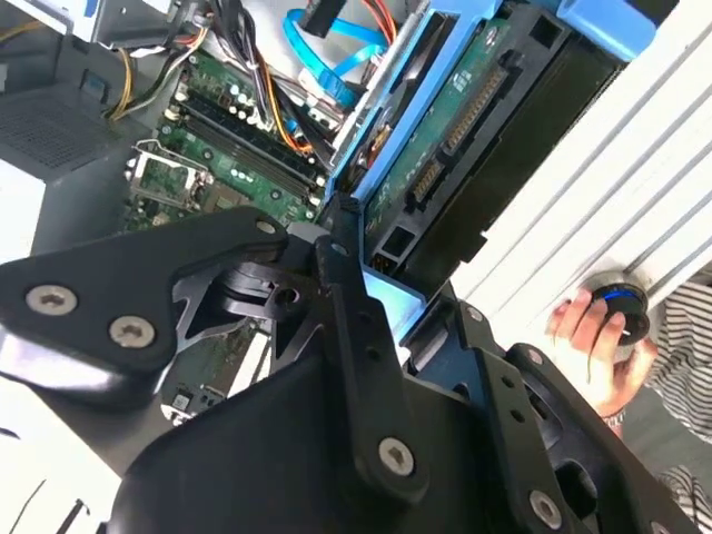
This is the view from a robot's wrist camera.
Query: How far away does the slatted table at (623, 168) sit from the point where this was shot?
Result: 0.413 meters
Query: Depth to point (79, 40), please.
Result: 0.391 meters
Query: What's the distance to point (350, 419) from the camera position?
Result: 0.066 meters
